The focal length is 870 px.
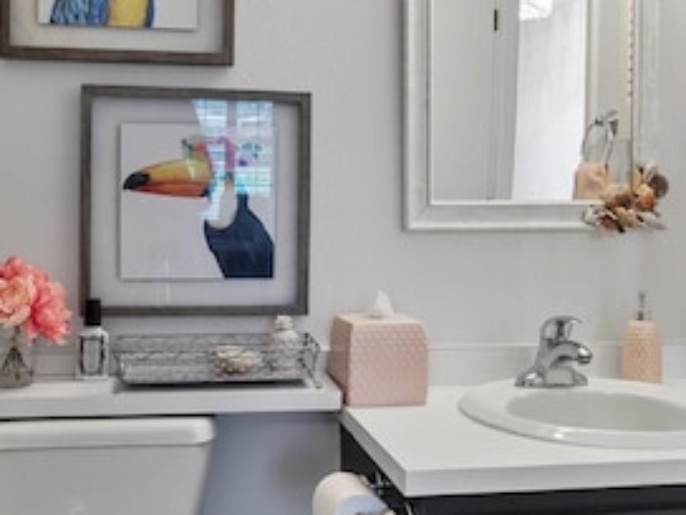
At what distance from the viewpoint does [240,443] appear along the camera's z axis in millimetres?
1682

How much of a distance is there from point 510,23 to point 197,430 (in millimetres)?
995

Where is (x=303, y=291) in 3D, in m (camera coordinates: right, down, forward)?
(-0.08, 0.07, 1.70)

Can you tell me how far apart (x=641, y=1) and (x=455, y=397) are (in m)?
0.91

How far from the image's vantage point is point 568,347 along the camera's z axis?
1.67 m

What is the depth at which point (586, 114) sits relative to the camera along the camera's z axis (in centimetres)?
181

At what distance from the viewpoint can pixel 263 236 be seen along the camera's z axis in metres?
1.68

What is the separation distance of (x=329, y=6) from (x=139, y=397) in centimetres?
83

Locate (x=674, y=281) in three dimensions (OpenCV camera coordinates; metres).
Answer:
(0.70, 0.05, 1.87)

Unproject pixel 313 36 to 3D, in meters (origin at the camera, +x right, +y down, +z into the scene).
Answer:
(-0.06, -0.43, 1.69)

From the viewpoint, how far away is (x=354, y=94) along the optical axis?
5.63ft

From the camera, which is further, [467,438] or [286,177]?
[286,177]

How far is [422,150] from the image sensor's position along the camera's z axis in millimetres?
1731

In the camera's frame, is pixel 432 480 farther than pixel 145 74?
No

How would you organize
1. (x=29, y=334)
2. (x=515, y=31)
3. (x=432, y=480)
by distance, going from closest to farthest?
1. (x=432, y=480)
2. (x=29, y=334)
3. (x=515, y=31)

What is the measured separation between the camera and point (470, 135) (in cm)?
175

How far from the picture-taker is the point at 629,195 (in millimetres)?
1798

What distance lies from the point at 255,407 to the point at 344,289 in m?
0.34

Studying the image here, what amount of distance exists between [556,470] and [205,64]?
0.96 metres

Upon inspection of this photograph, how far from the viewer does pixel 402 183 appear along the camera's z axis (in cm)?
174

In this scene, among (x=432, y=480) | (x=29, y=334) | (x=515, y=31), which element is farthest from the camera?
(x=515, y=31)

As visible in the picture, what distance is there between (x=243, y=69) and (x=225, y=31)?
8cm

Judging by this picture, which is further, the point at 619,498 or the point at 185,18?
the point at 185,18
